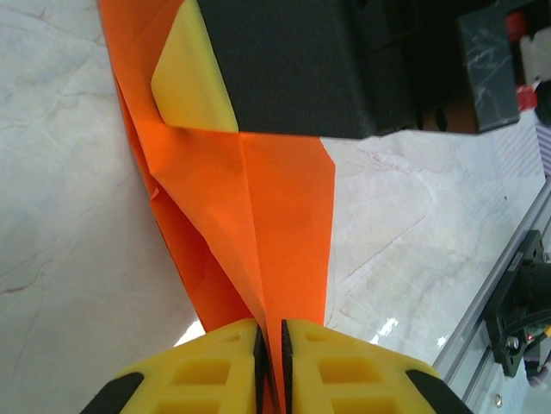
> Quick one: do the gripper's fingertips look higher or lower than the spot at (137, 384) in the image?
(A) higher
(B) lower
A
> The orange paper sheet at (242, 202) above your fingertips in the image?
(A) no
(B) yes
B
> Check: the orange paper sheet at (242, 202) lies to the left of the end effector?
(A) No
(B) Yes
B
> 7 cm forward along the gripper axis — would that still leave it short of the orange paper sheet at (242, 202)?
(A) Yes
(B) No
B
